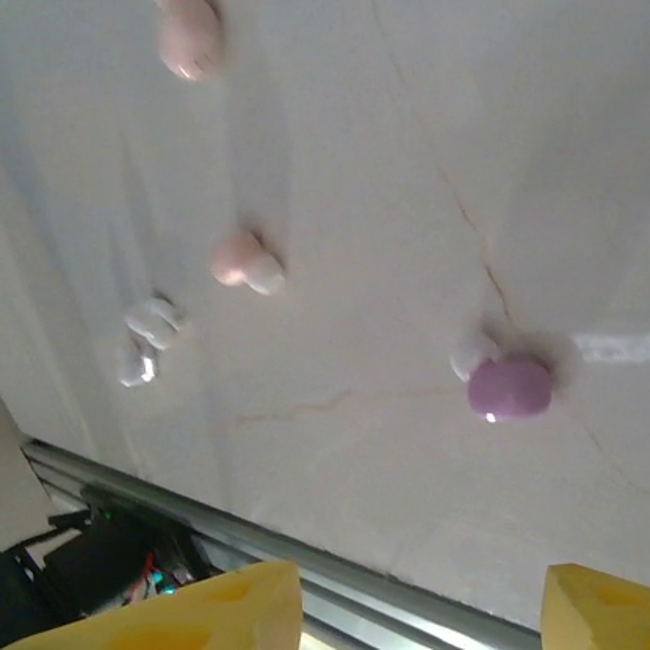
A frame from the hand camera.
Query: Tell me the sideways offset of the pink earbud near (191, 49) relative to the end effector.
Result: 6.2cm to the left
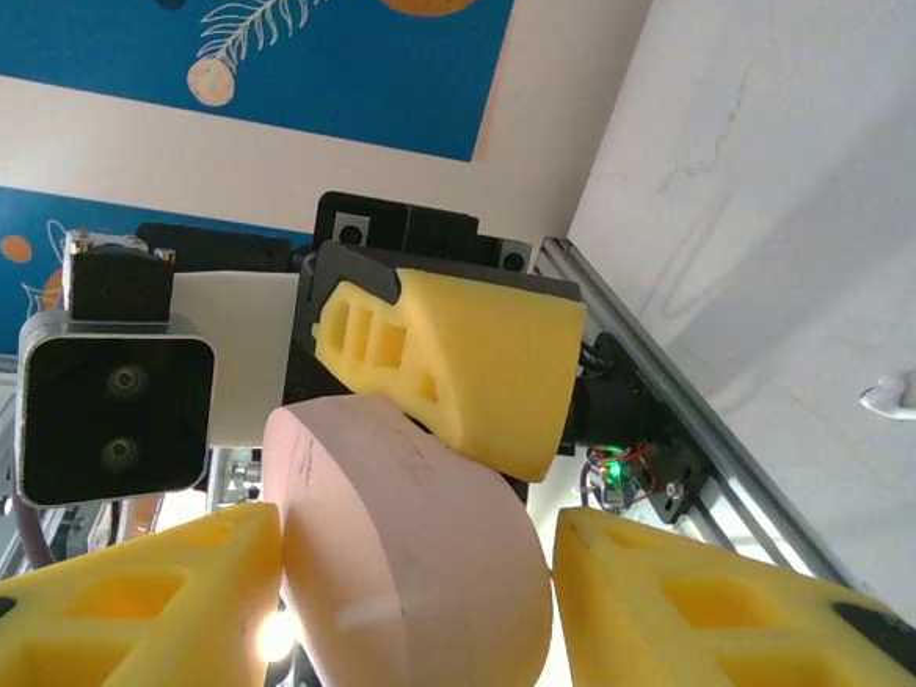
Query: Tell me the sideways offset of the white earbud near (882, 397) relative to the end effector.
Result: 25.4cm to the right
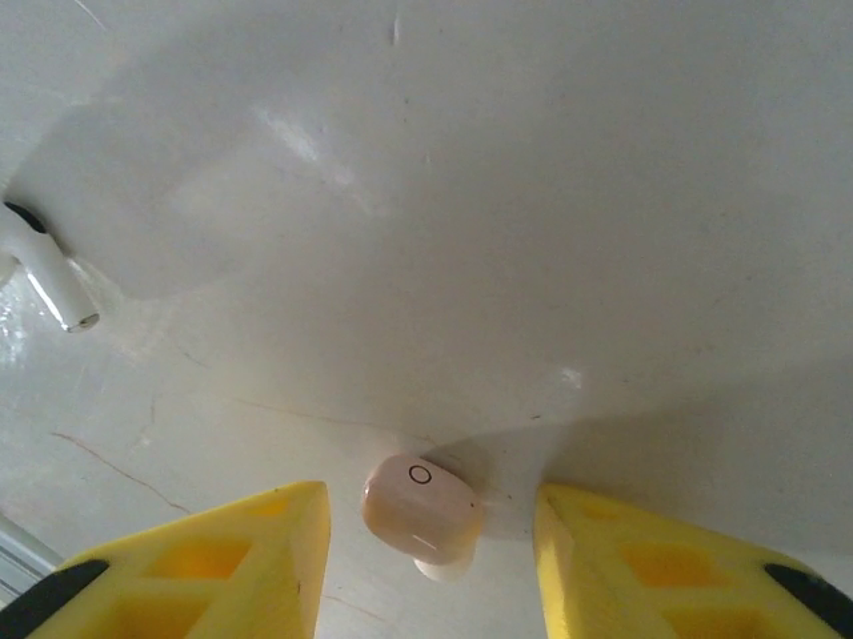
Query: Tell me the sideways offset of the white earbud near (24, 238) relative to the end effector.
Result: 7.1cm to the left
